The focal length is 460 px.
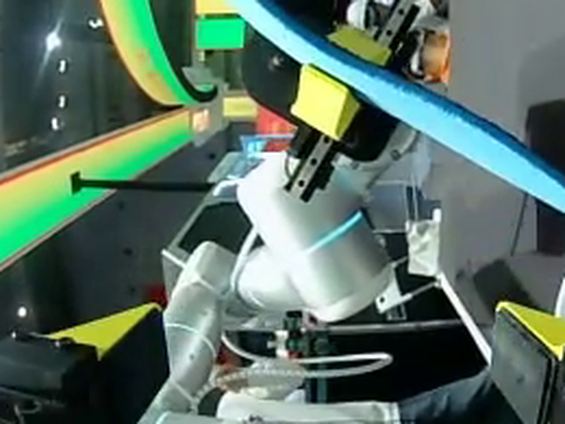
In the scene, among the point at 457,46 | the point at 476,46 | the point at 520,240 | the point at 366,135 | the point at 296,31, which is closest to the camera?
the point at 296,31

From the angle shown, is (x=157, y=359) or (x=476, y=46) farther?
(x=476, y=46)

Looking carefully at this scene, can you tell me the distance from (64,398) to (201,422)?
44.5 cm

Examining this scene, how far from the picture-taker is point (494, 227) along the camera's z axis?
679mm

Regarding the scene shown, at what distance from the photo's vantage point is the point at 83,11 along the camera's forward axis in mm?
6947

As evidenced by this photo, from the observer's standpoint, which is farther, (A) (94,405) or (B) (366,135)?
(B) (366,135)

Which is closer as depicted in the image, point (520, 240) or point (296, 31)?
point (296, 31)

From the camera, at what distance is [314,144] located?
27.2 centimetres

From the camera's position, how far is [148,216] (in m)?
7.87

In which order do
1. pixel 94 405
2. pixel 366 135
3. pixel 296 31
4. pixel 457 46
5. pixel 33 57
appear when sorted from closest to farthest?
pixel 94 405 → pixel 296 31 → pixel 366 135 → pixel 457 46 → pixel 33 57

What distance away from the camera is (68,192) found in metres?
6.90

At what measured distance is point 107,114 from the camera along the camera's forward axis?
26.487 ft

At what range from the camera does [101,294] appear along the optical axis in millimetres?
7749

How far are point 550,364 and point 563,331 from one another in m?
0.01

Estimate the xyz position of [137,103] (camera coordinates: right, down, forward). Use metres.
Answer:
(-2.844, -2.037, 8.504)

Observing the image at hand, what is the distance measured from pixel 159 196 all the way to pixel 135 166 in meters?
0.78

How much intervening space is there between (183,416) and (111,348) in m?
0.44

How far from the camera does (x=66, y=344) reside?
0.08 metres

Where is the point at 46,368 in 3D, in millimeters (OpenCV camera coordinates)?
(-42, 29, 71)

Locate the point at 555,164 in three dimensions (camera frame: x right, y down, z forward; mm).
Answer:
(320, -49, 475)

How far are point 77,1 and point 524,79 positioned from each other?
26.281 ft

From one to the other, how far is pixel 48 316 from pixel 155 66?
468.0 centimetres

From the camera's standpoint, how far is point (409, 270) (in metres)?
2.28
